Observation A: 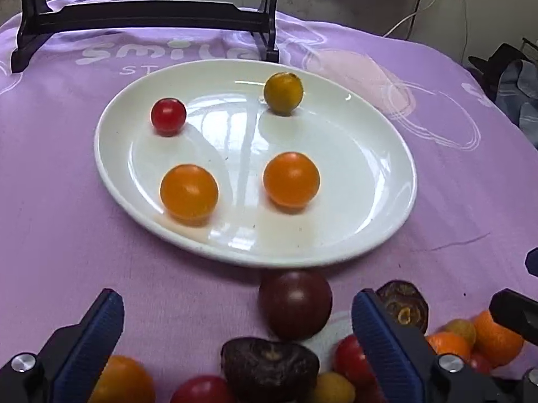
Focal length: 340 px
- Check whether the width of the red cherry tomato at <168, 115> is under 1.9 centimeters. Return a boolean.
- False
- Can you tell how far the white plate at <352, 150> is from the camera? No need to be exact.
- 30 centimeters
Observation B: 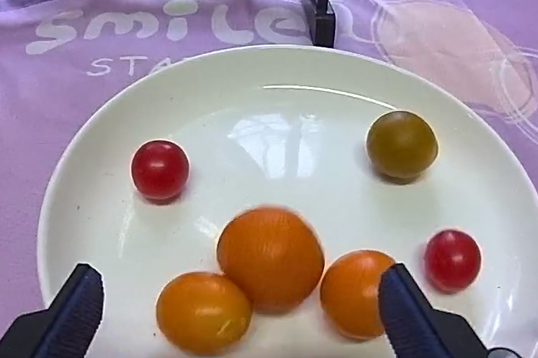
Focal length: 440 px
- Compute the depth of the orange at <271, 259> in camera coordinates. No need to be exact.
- 17 centimeters
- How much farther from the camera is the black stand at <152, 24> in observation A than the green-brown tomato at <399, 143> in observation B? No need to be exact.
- 19 centimeters
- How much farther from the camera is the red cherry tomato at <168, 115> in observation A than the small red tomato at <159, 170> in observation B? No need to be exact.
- 5 centimeters
